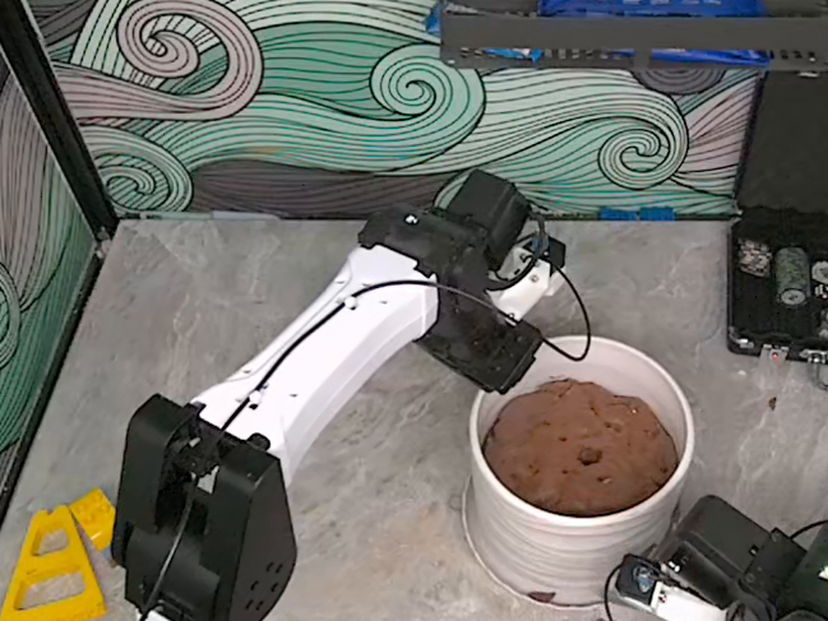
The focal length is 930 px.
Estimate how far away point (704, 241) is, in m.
1.216
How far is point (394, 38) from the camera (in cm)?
107.1
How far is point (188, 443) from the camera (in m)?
0.547
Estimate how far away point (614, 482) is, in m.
0.858
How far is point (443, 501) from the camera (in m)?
0.970
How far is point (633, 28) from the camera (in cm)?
91.7
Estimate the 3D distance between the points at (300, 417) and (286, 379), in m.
0.028
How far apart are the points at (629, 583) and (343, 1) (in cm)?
70.1
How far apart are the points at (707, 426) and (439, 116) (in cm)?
50.1
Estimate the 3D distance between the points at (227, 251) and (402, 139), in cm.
26.9
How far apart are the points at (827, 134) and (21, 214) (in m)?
0.958
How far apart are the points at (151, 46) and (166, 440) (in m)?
0.707
